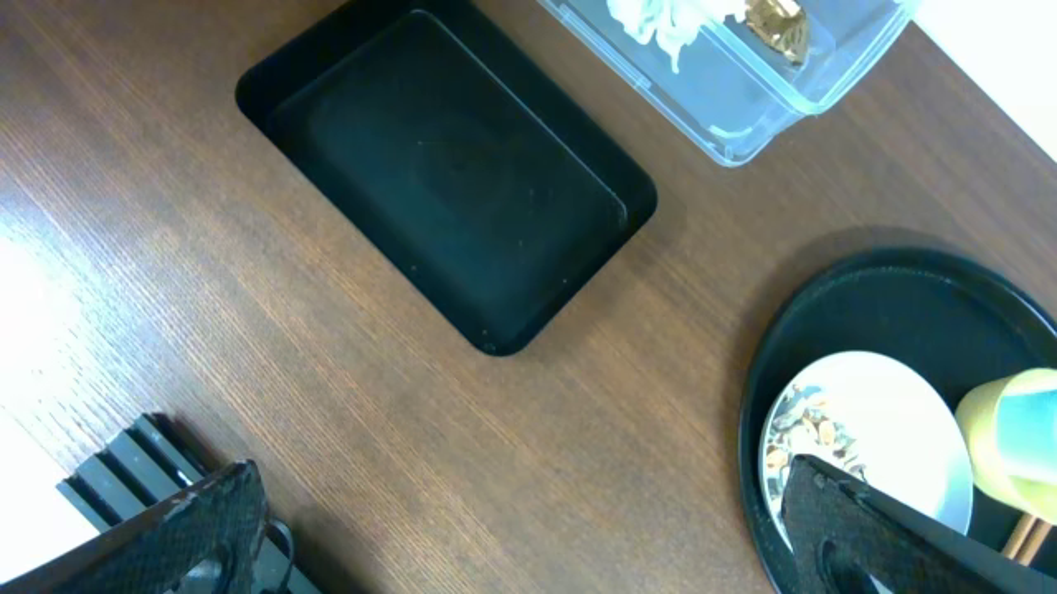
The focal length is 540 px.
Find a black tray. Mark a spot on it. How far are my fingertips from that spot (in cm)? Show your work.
Where the fingertips would meet: pixel (524, 487), depth ≈ 9.5 cm
Black tray: pixel (446, 146), depth ≈ 42.1 cm
Forward = object depth - fingertip depth = 42.1 - 9.5 = 32.6 cm
Right of the fingertips ≈ -6.4 cm
Down from the fingertips ≈ -15.3 cm
Total distance = √(forward² + right² + down²) = √(32.6² + (-6.4)² + (-15.3)²) = 36.6 cm
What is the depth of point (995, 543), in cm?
44.3
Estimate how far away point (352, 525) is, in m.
0.357
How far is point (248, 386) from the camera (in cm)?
36.2
